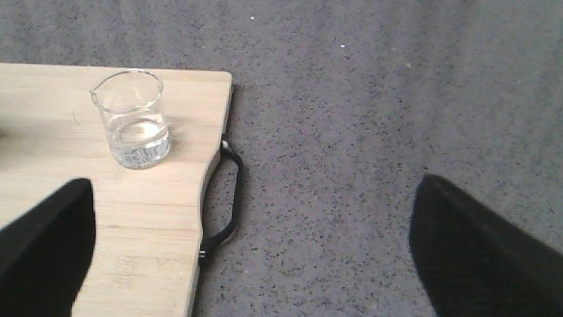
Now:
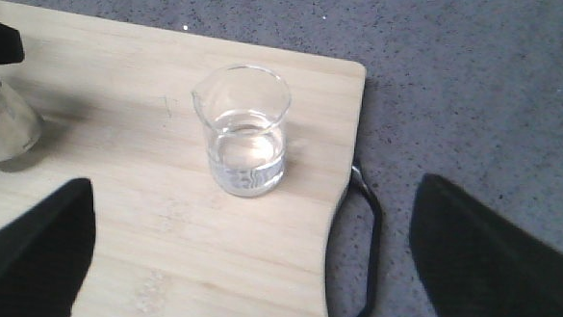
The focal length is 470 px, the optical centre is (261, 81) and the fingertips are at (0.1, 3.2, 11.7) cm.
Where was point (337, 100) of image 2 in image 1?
[210, 98]
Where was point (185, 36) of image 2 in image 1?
[87, 68]
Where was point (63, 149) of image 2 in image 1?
out of view
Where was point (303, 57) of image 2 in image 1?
[185, 73]
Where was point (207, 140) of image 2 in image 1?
[107, 134]
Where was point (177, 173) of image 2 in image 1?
[86, 161]
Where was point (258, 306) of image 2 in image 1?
[151, 232]
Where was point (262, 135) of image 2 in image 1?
[148, 122]
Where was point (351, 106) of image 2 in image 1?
[220, 100]
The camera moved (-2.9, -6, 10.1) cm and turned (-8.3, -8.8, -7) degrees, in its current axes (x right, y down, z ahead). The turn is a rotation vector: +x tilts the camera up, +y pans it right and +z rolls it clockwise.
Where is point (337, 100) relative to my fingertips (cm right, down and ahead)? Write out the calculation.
Same point in image 1: (210, 98)
Lens distortion: small
Without the rotation = (210, 98) rotated by (8.3, 8.8, 7) degrees = (285, 28)
Parallax in y = 28 - 100 = -72 px
Pixels from centre = 28 - 81 = -53 px
Depth = (focal length · move down - pixels from centre · move ahead) / parallax = (470 · (-6) - (-53) · 10.1) / (-72) = (-2820 - (-535.3)) / (-72) = -2284.7 / (-72) = 31.7 cm
Right of the camera = (x - centre x) · depth / focal length = (337 - 261) · 31.7 / 470 = 5.1 cm
Down from the camera = (y - centre y) · depth / focal length = (100 - 81) · 31.7 / 470 = 1.3 cm
Offset = (right, down, depth) - fingertips = (5.1, 1.3, 31.7) - (0.1, 3.2, 11.7) = (5.0, -1.9, 20.0) cm
Would closing now pinch that exact spot? no
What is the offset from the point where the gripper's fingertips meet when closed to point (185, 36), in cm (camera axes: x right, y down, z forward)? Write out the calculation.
Same point in image 1: (87, 68)
Lens distortion: small
Without the rotation = (87, 68) rotated by (8.3, 8.8, 7) degrees = (170, -15)
Parallax in y = -15 - 36 = -51 px
Pixels from centre = -15 - 81 = -96 px
Depth = (focal length · move down - pixels from centre · move ahead) / parallax = (470 · (-6) - (-96) · 10.1) / (-51) = (-2820 - (-969.6)) / (-51) = -1850.4 / (-51) = 36.3 cm
Right of the camera = (x - centre x) · depth / focal length = (185 - 261) · 36.3 / 470 = -5.9 cm
Down from the camera = (y - centre y) · depth / focal length = (36 - 81) · 36.3 / 470 = -3.5 cm
Offset = (right, down, depth) - fingertips = (-5.9, -3.5, 36.3) - (0.1, 3.2, 11.7) = (-6.0, -6.7, 24.6) cm
Would closing now pinch that exact spot? no
